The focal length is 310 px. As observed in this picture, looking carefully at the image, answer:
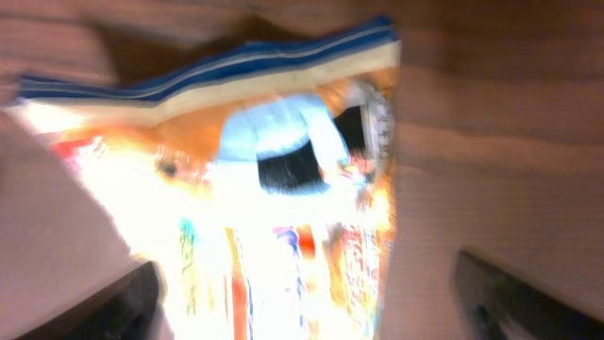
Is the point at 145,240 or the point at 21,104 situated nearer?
the point at 21,104

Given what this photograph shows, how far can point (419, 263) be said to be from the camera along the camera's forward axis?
0.18 m

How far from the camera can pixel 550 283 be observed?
0.612ft

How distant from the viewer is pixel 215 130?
121 mm

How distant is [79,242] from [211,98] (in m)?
0.12

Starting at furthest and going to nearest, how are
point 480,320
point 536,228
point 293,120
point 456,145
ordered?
point 536,228 → point 456,145 → point 293,120 → point 480,320

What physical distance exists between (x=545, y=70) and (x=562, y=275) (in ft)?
0.43

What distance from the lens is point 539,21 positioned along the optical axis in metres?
0.12

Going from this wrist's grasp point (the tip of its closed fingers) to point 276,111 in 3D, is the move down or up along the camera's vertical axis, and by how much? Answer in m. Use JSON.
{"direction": "up", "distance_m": 0.057}

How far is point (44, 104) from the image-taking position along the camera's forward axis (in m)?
0.13

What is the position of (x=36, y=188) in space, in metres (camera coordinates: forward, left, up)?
(0.153, 0.133, -0.010)

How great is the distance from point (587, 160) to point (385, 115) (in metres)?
0.11

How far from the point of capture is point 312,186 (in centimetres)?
12.3

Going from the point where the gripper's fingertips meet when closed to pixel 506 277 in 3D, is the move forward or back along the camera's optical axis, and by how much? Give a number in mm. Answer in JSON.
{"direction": "back", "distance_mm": 22}

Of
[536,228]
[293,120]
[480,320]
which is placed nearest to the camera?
[480,320]

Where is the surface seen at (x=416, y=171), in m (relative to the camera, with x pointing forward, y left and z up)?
(0.152, -0.058, -0.001)

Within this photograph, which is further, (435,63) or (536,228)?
(536,228)

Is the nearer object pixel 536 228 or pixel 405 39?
pixel 405 39

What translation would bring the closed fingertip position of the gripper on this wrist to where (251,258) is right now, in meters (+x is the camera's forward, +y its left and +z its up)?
(0.048, 0.022, -0.007)

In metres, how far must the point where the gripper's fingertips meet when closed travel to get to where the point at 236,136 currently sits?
0.06

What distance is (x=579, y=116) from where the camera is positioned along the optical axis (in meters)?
0.14

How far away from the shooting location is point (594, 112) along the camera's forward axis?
141 mm

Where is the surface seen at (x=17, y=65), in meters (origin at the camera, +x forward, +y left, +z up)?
(0.128, 0.119, 0.043)

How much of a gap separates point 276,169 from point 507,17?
0.367 feet

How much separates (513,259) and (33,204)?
266 millimetres

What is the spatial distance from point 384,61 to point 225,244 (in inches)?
4.23

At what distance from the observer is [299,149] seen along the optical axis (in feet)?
0.39
